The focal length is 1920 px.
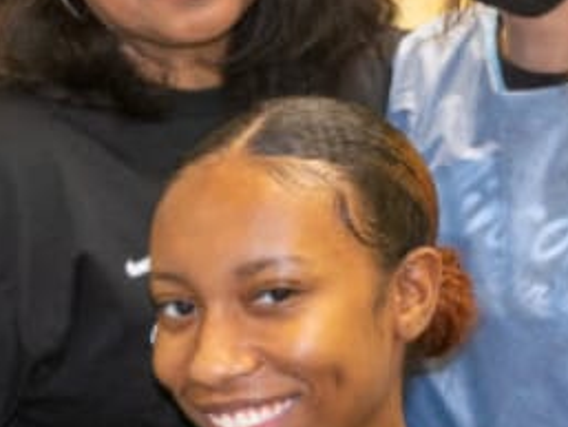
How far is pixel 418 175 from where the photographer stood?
1379 mm

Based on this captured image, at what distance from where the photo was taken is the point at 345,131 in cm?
135

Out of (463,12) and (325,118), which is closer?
(325,118)

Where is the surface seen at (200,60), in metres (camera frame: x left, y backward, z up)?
(0.07, -1.56, 0.12)

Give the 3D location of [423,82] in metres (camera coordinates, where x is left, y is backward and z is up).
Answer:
(-0.12, -1.61, 0.11)

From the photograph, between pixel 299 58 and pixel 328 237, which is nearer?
pixel 328 237

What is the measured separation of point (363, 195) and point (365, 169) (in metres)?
0.02

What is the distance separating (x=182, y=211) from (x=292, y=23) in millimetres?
301

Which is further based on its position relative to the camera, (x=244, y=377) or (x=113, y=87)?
(x=113, y=87)

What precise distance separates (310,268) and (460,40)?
0.40 meters

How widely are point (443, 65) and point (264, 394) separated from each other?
433 millimetres

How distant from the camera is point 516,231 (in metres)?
1.46

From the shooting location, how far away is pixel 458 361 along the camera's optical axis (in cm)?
149

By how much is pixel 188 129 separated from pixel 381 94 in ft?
0.67

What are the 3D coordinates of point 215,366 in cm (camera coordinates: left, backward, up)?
(4, -126, -10)

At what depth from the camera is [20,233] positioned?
1.42 meters

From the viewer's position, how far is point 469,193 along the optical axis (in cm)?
151

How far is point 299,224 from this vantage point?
4.23 feet

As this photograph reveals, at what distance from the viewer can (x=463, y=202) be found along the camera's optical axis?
1.51 meters

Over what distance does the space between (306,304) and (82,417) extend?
0.28 meters

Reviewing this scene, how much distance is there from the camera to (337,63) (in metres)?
1.61
